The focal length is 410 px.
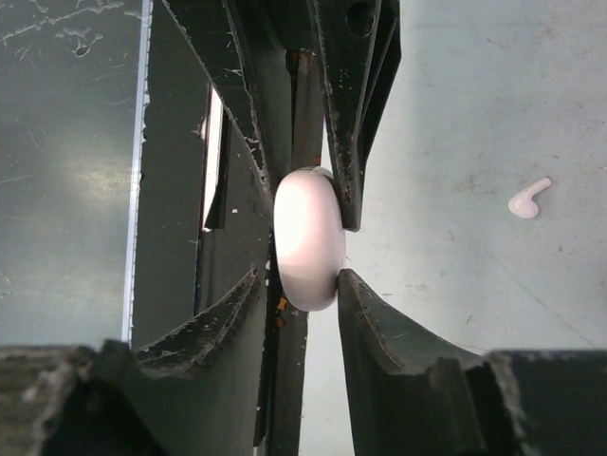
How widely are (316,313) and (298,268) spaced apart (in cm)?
18.2

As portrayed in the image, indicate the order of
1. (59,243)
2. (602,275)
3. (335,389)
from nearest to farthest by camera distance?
(602,275)
(335,389)
(59,243)

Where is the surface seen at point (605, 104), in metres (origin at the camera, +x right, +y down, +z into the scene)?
(0.195, -0.080, 0.262)

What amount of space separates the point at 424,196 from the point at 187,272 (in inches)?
7.66

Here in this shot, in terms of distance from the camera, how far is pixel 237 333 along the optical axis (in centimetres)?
9.4

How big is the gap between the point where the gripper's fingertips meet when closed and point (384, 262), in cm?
16.1

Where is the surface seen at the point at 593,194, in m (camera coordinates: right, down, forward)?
(0.189, -0.022, 0.264)

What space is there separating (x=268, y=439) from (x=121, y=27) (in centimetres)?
36.0

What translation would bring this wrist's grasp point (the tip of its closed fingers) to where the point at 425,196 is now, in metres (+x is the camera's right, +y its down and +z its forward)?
(0.088, -0.041, 0.141)

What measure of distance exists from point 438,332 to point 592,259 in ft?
0.361

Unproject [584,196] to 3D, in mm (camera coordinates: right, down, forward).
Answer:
(184, -21, 265)

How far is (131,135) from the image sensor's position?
34.6 cm

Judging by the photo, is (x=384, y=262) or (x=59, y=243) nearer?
(x=384, y=262)

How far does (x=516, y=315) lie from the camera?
0.907ft

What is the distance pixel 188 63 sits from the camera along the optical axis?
13.04 inches

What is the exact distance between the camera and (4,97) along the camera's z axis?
380mm

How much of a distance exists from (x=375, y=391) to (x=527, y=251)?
0.782 ft

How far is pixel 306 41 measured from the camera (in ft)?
0.542

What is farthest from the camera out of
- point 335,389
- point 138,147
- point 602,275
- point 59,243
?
point 59,243

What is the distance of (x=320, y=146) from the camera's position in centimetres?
31.3

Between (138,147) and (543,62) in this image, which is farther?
(138,147)

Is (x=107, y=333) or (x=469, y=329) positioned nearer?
(x=469, y=329)

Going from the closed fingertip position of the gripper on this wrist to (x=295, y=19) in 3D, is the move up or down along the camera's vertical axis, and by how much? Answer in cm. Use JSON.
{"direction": "up", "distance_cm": 9.5}

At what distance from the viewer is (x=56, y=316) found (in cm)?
36.8

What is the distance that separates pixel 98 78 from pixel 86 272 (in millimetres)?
170

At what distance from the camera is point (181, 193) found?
334 millimetres

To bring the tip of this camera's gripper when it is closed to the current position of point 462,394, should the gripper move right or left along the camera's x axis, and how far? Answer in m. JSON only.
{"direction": "right", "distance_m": 0.018}
